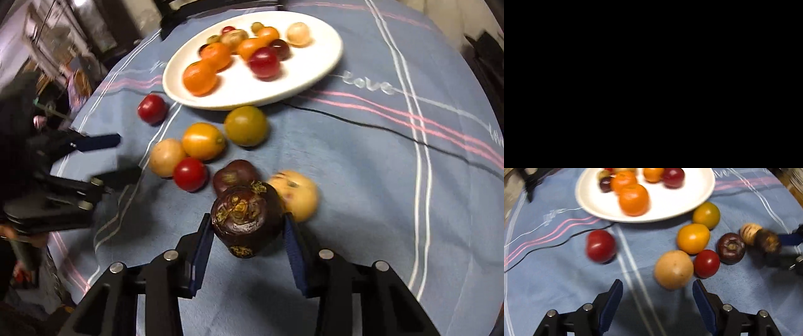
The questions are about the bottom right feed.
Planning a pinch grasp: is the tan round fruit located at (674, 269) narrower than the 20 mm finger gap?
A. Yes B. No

B

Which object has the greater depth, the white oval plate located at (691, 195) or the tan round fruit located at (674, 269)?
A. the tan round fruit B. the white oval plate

B

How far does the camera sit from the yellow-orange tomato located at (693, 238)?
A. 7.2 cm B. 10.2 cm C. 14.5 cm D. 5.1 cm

C

